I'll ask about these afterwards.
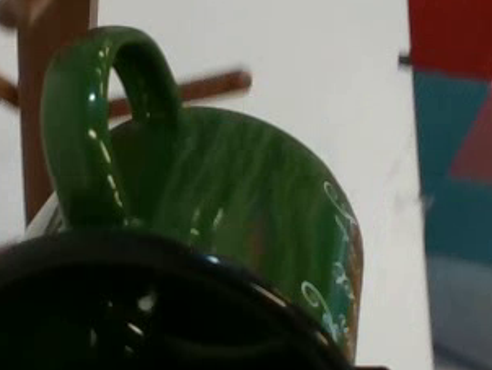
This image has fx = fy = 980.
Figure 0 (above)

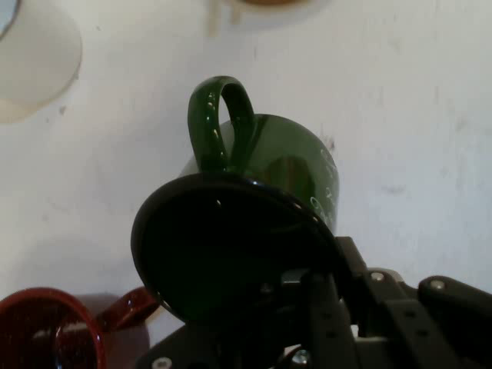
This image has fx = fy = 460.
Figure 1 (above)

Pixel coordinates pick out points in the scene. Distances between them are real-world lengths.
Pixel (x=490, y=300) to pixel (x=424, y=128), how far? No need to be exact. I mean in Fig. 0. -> 0.33 m
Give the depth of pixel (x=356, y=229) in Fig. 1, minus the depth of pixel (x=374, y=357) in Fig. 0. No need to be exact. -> -0.18 m
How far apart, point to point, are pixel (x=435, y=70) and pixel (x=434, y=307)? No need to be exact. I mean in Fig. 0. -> 0.39 m
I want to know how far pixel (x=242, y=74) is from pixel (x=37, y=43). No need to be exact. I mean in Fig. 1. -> 0.17 m
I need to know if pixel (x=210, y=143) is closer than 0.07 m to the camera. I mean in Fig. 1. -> nope
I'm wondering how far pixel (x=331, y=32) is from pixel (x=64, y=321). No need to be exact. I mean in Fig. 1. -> 0.33 m
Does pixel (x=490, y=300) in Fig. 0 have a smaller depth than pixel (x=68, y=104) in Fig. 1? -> nope
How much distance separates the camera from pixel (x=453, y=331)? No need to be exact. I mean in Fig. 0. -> 1.31 m
